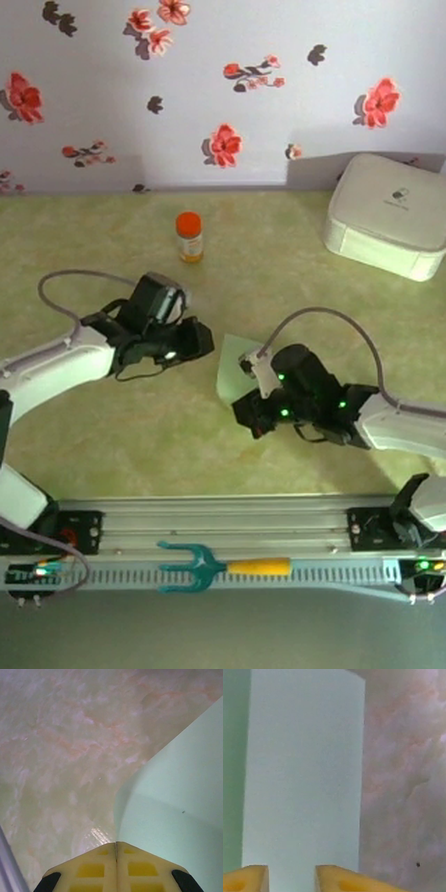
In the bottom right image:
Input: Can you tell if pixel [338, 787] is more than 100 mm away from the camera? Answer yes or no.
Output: yes
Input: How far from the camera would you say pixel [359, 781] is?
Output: 24.1 cm
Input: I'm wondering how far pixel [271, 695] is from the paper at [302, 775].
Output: 4.4 cm
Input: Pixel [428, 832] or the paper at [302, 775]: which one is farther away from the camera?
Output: pixel [428, 832]
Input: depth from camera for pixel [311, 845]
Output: 21.4 cm
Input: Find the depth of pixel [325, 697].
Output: 20.9 cm
